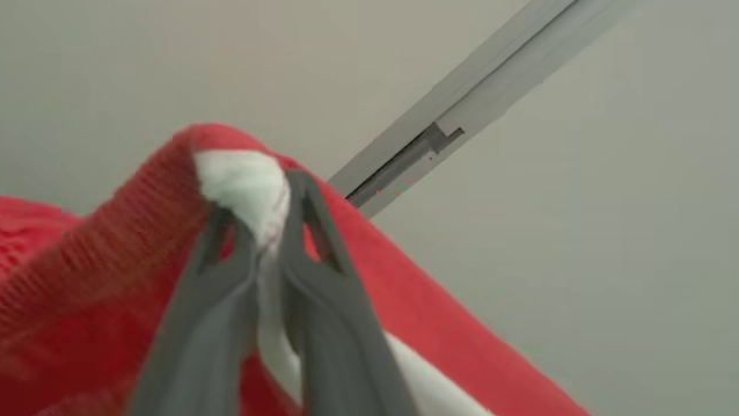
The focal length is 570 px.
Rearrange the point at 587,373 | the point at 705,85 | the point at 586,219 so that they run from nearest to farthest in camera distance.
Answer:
1. the point at 705,85
2. the point at 586,219
3. the point at 587,373

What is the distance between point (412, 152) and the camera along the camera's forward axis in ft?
1.82

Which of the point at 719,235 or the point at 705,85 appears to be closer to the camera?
the point at 705,85

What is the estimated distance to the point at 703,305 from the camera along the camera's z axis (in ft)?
2.30

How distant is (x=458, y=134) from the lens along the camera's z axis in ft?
1.82

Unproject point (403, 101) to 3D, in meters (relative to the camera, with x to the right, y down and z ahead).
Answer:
(0.031, -0.098, 0.523)

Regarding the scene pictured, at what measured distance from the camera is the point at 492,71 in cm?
52.1

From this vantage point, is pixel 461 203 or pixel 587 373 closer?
pixel 461 203

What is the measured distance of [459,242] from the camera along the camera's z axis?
61.7 cm

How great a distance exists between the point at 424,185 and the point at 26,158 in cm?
38.7

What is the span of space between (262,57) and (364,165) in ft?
0.47

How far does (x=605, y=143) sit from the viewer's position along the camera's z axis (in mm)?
576

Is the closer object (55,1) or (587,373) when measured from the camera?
(55,1)

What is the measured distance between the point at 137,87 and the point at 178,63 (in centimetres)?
4.5

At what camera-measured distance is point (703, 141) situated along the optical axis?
1.930 ft

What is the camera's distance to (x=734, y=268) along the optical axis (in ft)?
2.22

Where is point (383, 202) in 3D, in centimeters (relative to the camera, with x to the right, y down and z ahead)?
(1.4, -0.6, 58.1)

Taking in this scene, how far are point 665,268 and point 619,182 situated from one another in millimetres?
131

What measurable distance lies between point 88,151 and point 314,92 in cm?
22.0

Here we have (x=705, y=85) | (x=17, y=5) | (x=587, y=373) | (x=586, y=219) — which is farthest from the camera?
(x=587, y=373)

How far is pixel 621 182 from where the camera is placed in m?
0.60

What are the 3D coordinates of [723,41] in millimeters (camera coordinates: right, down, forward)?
(315, -151, 537)

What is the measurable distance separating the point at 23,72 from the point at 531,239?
1.712 feet
